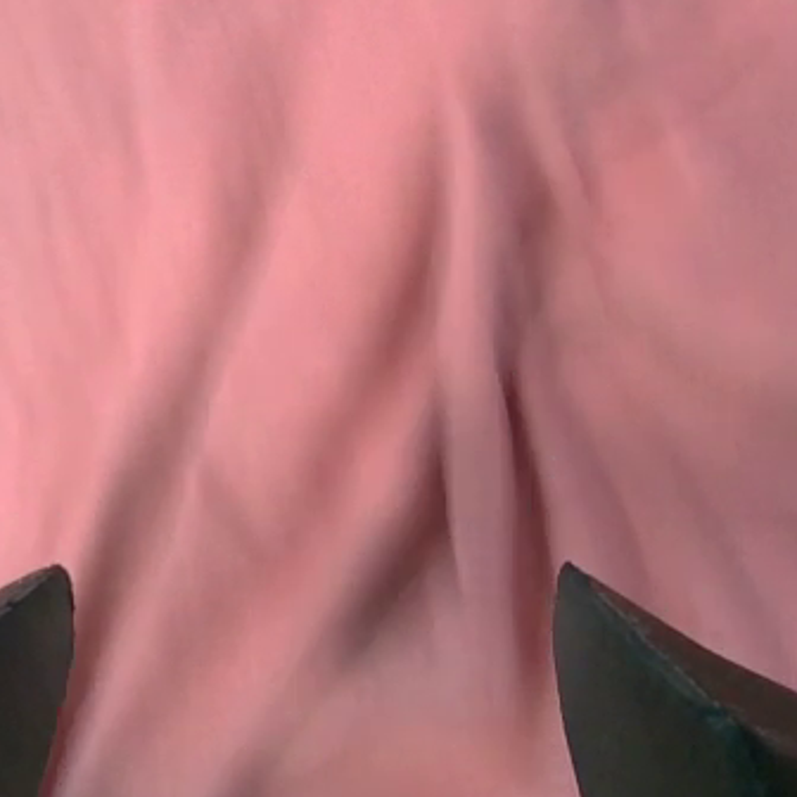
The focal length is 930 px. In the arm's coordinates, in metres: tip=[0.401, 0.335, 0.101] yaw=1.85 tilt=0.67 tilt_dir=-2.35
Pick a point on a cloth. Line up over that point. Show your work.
Cloth: at (300, 276)
Going straight down, the gripper lands at: (445, 458)
Gap right in the image ≈ -0.036 m
Gap up in the image ≈ 0.042 m
Image right, in the arm's axes = (cos(yaw), sin(yaw)) = (cos(1.85), sin(1.85)) = (-0.276, 0.961)
Image up, in the arm's axes = (-sin(yaw), cos(yaw)) = (-0.961, -0.276)
Move = gap right × image right + gap up × image up = -0.036 × (-0.276, 0.961) + 0.042 × (-0.961, -0.276) = (-0.030, -0.046) m
New position = tip + move = (0.401, 0.335) + (-0.030, -0.046) = (0.371, 0.289) m
Distance to move = √((-0.030)² + (-0.046)²) = 0.055 m
Lined up before moving (within 0.02 m)? 0.055 ≥ 0.02, so no
